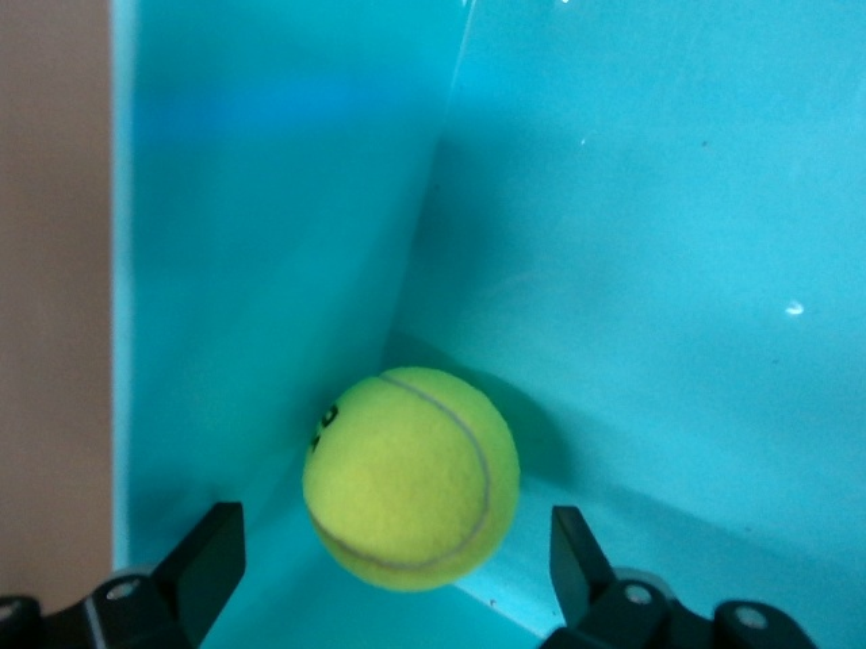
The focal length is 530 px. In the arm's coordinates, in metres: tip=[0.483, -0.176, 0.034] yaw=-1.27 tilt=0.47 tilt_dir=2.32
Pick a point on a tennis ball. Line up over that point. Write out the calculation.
Tennis ball: at (413, 472)
Where the gripper would land: (401, 517)
Offset right in the picture ~ 0.008 m
Offset up in the picture ~ 0.023 m
Picture right, in the arm's axes = (cos(yaw), sin(yaw)) = (cos(-1.27), sin(-1.27)) = (0.296, -0.955)
Picture up, in the arm's axes = (-sin(yaw), cos(yaw)) = (0.955, 0.296)
Move = offset right * picture right + offset up * picture up = 0.008 * (0.296, -0.955) + 0.023 * (0.955, 0.296) = (0.024, -0.001) m
Goal = tip + move = (0.483, -0.176) + (0.024, -0.001) = (0.507, -0.177) m
Distance to move = sqrt(0.024**2 + (-0.001)**2) = 0.024 m
Lined up before moving (within 0.02 m)? 0.024 >= 0.02, so no
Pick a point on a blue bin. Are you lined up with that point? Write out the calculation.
Blue bin: at (587, 208)
Where the gripper would land: (401, 517)
Offset right in the picture ~ 0.043 m
Offset up in the picture ~ 0.092 m
Picture right, in the arm's axes = (cos(yaw), sin(yaw)) = (cos(-1.27), sin(-1.27)) = (0.296, -0.955)
Picture up, in the arm's axes = (-sin(yaw), cos(yaw)) = (0.955, 0.296)
Move = offset right * picture right + offset up * picture up = 0.043 * (0.296, -0.955) + 0.092 * (0.955, 0.296) = (0.101, -0.014) m
Goal = tip + move = (0.483, -0.176) + (0.101, -0.014) = (0.584, -0.190) m
Distance to move = sqrt(0.101**2 + (-0.014)**2) = 0.102 m
Lined up (within 0.02 m)? 0.102 >= 0.02, so no
